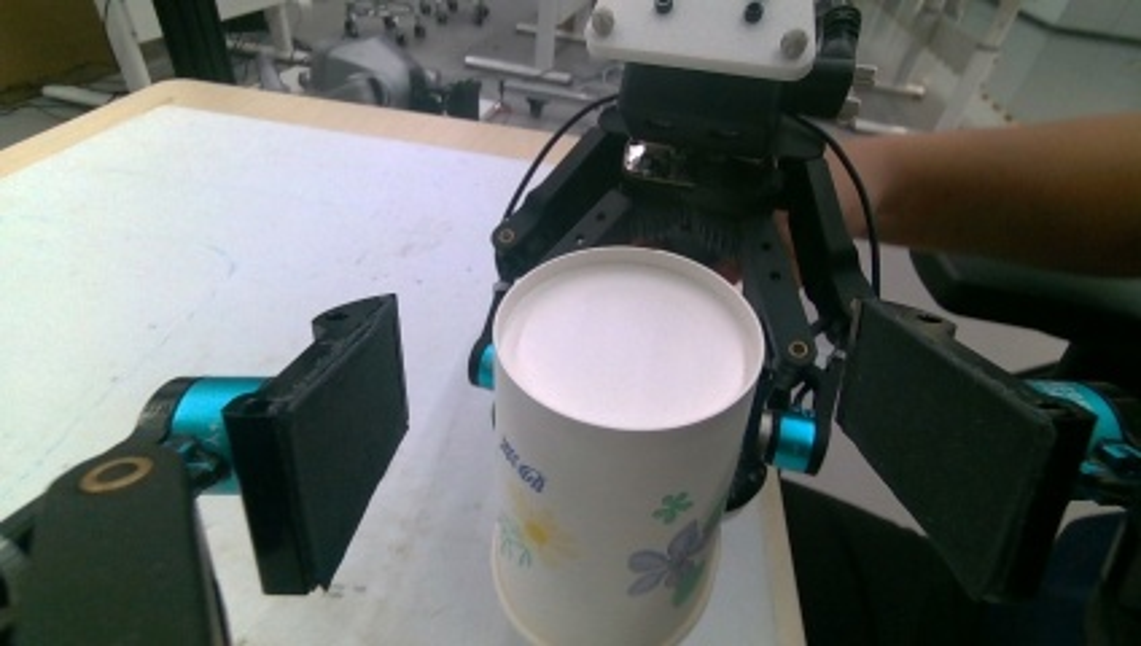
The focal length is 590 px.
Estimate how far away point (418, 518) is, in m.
0.236
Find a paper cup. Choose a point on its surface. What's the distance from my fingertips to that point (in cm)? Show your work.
Where the fingertips would meet: at (620, 361), depth ≈ 11.4 cm
Paper cup: at (628, 329), depth ≈ 12.2 cm
Forward = object depth - fingertip depth = 12.2 - 11.4 = 0.8 cm
Right of the fingertips ≈ 0.2 cm
Down from the fingertips ≈ -0.6 cm
Straight-line distance = √(forward² + right² + down²) = √(0.8² + 0.2² + (-0.6)²) = 1.0 cm
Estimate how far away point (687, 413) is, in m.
0.106
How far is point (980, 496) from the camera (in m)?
0.071
